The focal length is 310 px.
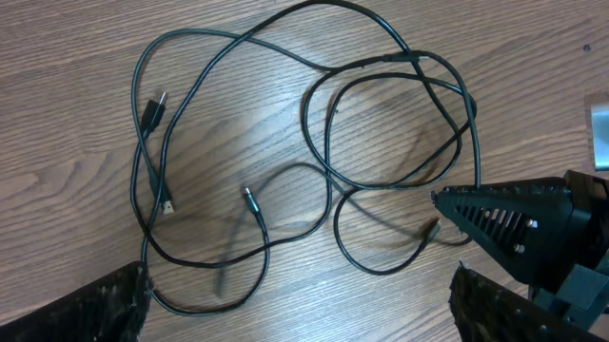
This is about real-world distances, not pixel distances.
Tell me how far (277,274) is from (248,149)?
0.460 feet

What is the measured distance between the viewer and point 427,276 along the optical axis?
372mm

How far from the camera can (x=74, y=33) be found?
0.29 metres

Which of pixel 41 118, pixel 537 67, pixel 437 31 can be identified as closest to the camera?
pixel 41 118

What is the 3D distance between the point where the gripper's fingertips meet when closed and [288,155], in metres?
0.24

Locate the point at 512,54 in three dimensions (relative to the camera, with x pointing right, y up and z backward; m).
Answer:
(0.243, 0.138, -0.359)

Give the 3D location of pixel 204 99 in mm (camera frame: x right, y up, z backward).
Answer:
(-102, 73, -311)

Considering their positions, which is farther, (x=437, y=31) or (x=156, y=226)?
(x=437, y=31)

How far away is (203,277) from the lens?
328 mm

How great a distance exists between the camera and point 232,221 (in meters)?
0.33

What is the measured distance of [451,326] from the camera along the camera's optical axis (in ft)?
1.26

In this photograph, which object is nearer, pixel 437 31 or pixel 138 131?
pixel 138 131

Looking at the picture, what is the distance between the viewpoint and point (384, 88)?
1.112 ft

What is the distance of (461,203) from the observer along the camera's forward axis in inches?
9.14

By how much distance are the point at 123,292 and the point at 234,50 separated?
0.28m

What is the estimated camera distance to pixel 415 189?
35.7 centimetres

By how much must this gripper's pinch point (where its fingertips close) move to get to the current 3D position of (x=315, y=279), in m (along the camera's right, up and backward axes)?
(0.012, -0.089, -0.254)

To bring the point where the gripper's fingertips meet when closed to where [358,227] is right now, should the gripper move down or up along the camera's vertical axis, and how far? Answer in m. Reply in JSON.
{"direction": "down", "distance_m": 0.030}

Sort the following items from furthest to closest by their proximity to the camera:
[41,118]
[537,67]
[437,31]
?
[537,67] → [437,31] → [41,118]

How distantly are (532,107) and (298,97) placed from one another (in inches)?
11.25

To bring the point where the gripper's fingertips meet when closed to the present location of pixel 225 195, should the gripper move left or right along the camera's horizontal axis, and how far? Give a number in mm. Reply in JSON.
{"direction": "left", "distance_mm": 82}

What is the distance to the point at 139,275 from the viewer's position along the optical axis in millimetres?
89

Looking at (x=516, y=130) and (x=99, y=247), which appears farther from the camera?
(x=516, y=130)

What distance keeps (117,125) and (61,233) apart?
4.73 inches

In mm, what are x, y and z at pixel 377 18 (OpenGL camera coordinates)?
(77, 164, -329)

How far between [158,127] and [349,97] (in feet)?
0.65

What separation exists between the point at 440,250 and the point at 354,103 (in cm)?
20.4
